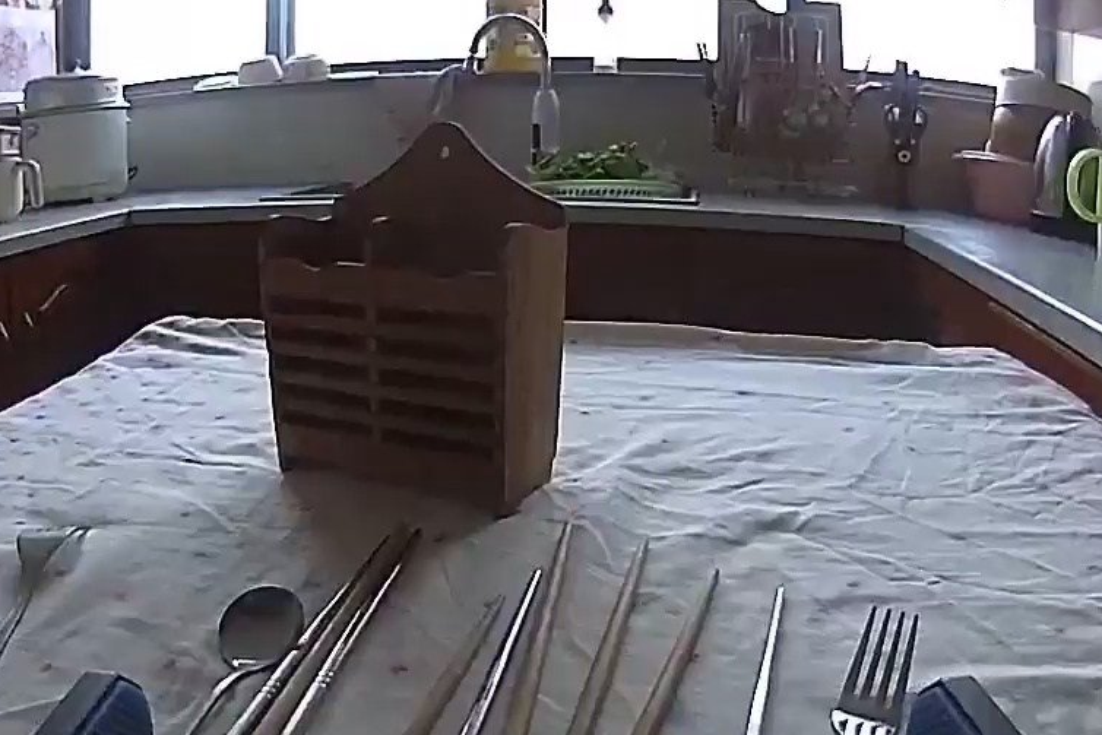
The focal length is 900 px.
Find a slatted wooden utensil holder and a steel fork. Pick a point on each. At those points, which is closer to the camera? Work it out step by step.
Slatted wooden utensil holder: pixel (414, 314), depth ≈ 42.0 cm
Steel fork: pixel (868, 709), depth ≈ 27.6 cm
Depths: 27.6 < 42.0
Closer to the camera: steel fork
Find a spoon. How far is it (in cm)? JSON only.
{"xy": [48, 551], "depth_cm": 35.5}
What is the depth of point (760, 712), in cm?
27.8
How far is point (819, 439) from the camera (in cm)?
53.3
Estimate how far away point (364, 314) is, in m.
0.43
